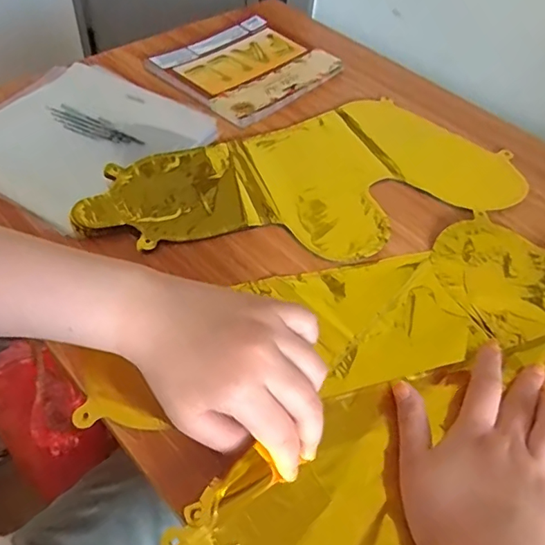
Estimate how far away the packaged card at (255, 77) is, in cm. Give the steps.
Edges: (146, 61), (341, 70)
True span ≈ 24.0 cm
Span in pixels = sqrt((341 - 146)^2 + (70 - 61)^2) = 195 px
Focal length ≈ 500 px
Depth = focal length * true span / span in pixels = 500 * 24.0 / 195 = 61.5 cm
